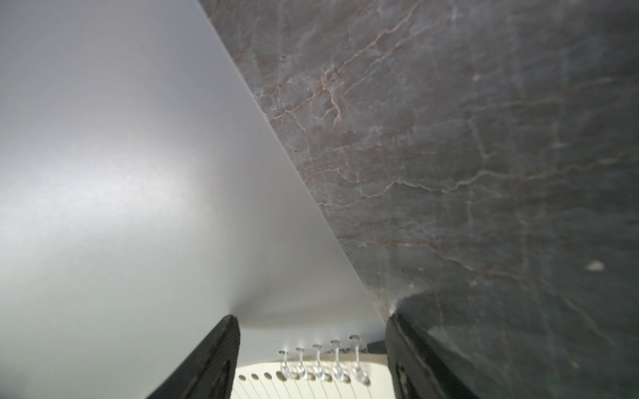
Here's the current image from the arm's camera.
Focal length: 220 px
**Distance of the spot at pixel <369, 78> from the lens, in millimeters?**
around 89 mm

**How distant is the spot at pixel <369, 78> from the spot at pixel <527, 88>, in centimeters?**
around 4.9 cm

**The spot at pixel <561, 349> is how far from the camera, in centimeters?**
around 6.5 cm

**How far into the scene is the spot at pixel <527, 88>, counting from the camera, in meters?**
around 0.063 m

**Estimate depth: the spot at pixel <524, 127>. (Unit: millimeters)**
around 64 mm

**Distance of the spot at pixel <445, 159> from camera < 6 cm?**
no

